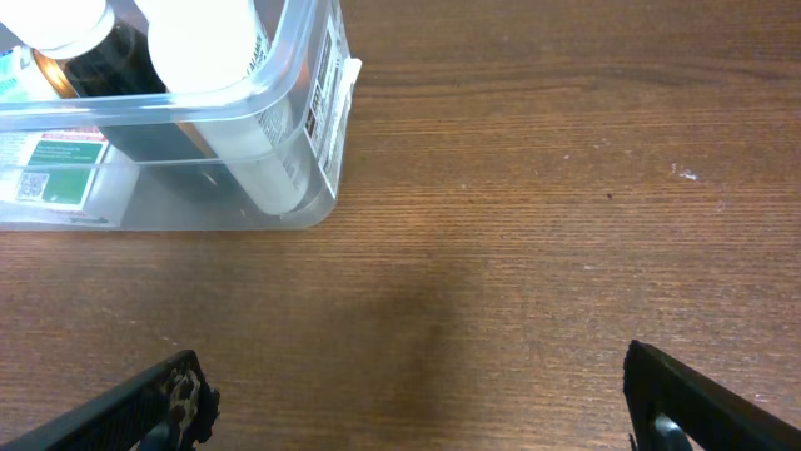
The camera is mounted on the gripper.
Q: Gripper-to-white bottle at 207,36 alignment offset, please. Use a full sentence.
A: For the TCP to aim directly at the white bottle at 207,36, the required in-plane correction is 61 millimetres to the left and 72 millimetres up.
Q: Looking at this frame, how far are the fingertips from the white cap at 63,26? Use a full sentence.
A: The Euclidean distance from the gripper fingertips to the white cap at 63,26 is 152 millimetres.
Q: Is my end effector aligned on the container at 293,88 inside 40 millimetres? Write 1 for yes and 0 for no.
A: 0
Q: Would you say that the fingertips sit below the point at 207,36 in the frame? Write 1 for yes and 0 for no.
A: 1.
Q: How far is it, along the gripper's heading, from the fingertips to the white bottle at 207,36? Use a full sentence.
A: The approach depth from the fingertips to the white bottle at 207,36 is about 69 millimetres.
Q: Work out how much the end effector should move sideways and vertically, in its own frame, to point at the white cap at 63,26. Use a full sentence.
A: To center the white cap at 63,26 on the tool axis, the gripper moves 110 millimetres to the left and 75 millimetres up.
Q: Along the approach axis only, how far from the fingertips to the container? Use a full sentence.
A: Depth-wise, along the approach, the container lies in front of the fingers by 63 millimetres.
